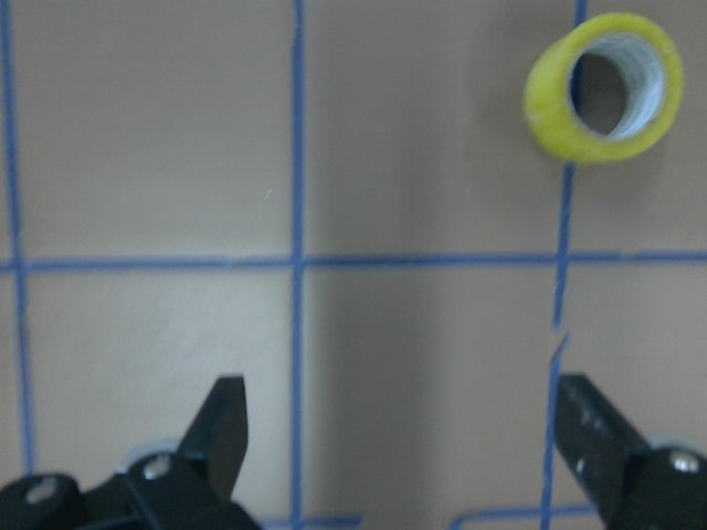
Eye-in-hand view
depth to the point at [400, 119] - 45.0 centimeters
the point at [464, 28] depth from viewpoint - 44.3 centimeters
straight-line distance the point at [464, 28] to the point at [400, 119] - 9.5 centimeters
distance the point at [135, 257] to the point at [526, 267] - 34.9 centimeters
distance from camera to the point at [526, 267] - 47.2 centimeters
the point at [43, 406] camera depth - 46.4 centimeters
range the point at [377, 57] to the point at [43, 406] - 42.9 centimeters
